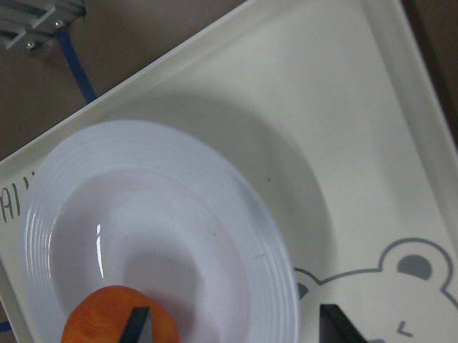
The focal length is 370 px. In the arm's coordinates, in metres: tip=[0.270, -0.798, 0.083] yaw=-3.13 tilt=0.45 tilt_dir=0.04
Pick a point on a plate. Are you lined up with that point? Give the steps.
Plate: at (134, 205)
Going straight down, the gripper lands at: (279, 267)
Gap right in the image ≈ -0.106 m
Gap up in the image ≈ 0.033 m
Image right, in the arm's axes = (cos(yaw), sin(yaw)) = (cos(-3.13), sin(-3.13)) = (-1.000, -0.012)
Image up, in the arm's axes = (-sin(yaw), cos(yaw)) = (0.012, -1.000)
Move = gap right · image right + gap up · image up = -0.106 · (-1.000, -0.012) + 0.033 · (0.012, -1.000) = (0.106, -0.032) m
Goal = tip + move = (0.270, -0.798) + (0.106, -0.032) = (0.376, -0.830) m
Length of the move = √(0.106² + (-0.032)²) = 0.111 m
Lined up (within 0.02 m)? 0.111 ≥ 0.02, so no
